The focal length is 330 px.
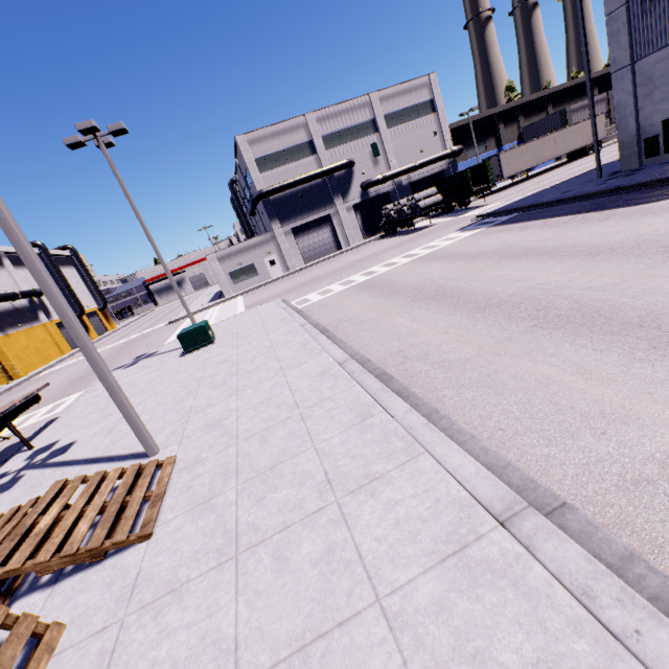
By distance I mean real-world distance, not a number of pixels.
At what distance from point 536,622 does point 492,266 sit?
1111 cm

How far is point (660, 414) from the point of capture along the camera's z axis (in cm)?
376

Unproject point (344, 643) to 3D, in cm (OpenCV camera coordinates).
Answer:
(8, 239, 258)

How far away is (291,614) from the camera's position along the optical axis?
2934 mm

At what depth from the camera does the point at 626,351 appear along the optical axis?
4.95 metres

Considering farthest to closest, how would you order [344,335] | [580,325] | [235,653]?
[344,335] → [580,325] → [235,653]

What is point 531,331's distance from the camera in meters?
6.49

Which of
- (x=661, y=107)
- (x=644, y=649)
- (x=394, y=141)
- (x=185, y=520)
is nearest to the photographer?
(x=644, y=649)

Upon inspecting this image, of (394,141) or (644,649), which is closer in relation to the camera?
(644,649)

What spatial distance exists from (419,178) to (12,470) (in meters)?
44.5

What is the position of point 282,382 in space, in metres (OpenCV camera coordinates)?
(-1.24, 1.14, 8.02)

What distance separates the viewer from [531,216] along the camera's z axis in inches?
687

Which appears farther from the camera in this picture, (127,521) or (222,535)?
(127,521)

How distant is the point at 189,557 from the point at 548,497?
4008 mm

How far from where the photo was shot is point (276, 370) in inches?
352

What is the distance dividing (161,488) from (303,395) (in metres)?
2.90

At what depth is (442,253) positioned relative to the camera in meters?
17.0

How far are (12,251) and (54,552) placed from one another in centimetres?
5844

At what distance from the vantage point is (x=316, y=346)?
378 inches

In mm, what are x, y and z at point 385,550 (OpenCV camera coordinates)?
(479, 2041, 3162)

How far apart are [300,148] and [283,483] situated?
4008 cm

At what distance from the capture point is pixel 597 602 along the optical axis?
88.6 inches

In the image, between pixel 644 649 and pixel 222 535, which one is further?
pixel 222 535
